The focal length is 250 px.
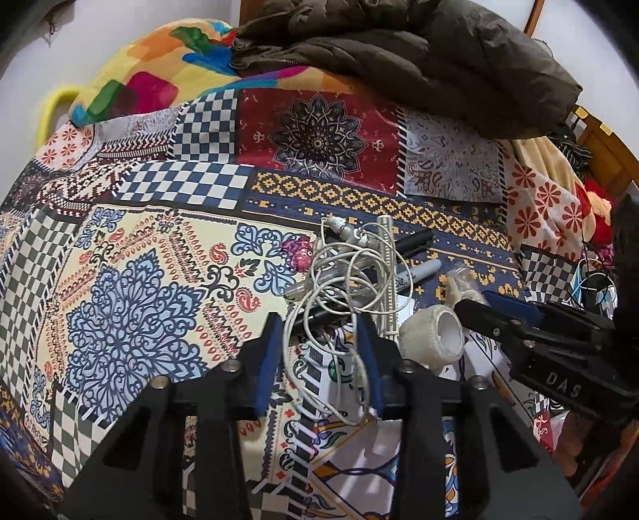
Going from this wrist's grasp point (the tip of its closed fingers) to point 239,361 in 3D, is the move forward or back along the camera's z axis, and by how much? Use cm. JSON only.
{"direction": "back", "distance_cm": 5.0}

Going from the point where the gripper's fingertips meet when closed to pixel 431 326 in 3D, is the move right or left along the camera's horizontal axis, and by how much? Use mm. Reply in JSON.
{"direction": "right", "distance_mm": 61}

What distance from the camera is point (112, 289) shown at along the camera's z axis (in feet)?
0.429

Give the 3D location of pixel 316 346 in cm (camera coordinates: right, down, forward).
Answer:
(-0.2, 5.2, 13.7)

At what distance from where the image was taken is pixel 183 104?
266mm

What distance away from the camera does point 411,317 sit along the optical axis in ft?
0.450

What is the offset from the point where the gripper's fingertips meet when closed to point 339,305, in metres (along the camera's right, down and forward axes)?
(0.012, -0.006, 0.015)

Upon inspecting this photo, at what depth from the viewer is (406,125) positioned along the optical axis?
9.84 inches

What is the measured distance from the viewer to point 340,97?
245 millimetres

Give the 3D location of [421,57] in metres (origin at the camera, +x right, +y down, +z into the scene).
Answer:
(0.115, -0.225, 0.189)

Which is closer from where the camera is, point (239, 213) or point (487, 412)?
point (487, 412)

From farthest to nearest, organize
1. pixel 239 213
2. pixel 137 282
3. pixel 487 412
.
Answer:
pixel 239 213 > pixel 137 282 > pixel 487 412

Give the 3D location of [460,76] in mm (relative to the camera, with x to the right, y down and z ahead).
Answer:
(156, -200, 182)

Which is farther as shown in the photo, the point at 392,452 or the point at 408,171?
the point at 408,171

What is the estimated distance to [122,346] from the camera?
113 millimetres

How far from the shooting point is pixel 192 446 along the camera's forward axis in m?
0.093

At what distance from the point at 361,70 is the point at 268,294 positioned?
0.874ft

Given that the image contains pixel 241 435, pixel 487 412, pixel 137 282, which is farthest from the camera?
pixel 137 282

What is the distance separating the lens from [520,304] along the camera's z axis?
132 millimetres

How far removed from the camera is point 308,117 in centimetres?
25.4

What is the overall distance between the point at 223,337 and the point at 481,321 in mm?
157

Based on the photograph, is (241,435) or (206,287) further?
(206,287)

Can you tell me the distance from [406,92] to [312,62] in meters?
0.122

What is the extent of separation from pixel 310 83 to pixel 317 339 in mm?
268

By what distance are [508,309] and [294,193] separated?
19.2cm

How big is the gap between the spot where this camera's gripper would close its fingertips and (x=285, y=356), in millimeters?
29

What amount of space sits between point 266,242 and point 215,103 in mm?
224
